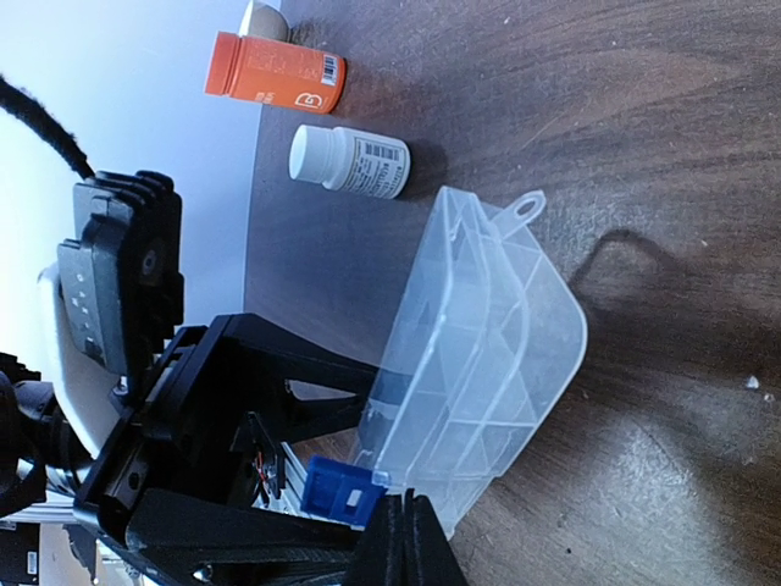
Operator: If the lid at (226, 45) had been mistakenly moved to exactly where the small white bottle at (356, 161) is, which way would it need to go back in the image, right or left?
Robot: Left.
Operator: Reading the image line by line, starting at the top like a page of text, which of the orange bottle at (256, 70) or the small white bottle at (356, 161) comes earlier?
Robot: The orange bottle.
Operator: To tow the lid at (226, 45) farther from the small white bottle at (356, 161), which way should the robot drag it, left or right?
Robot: Left.
